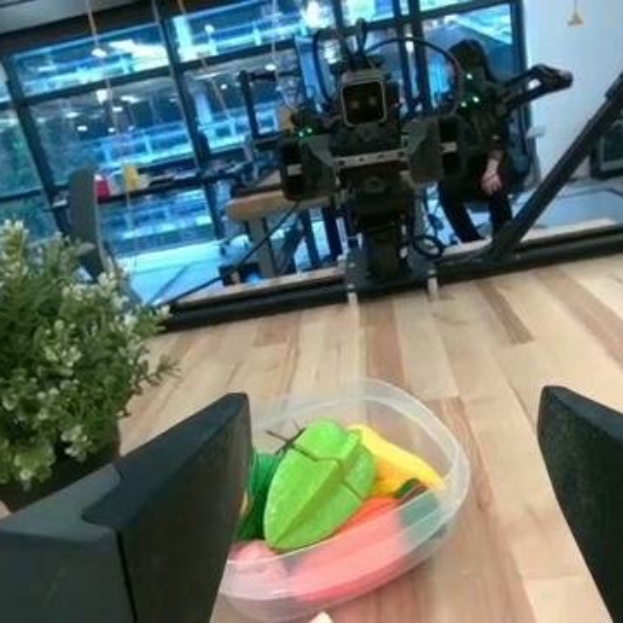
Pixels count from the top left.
Query: tell me up or down in the wrist image to point at the tupperware at 286,587
Result: down
Query: if the hand moves 90mm straight ahead, does it still fall short of the tupperware at 286,587
Answer yes or no.
Result: Yes.
Query: left or right of the gripper, the tupperware at 286,587?
Result: left
